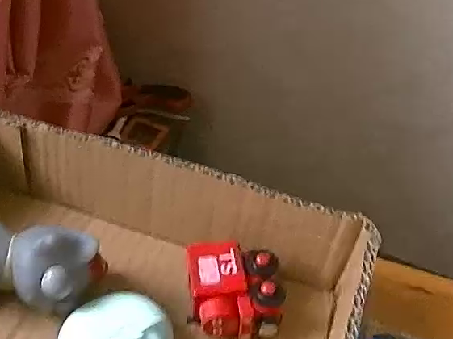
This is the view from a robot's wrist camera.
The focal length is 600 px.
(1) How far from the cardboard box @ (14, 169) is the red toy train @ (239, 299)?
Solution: About 6.6 inches
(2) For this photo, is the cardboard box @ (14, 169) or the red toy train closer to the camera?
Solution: The red toy train
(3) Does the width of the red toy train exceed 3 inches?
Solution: No
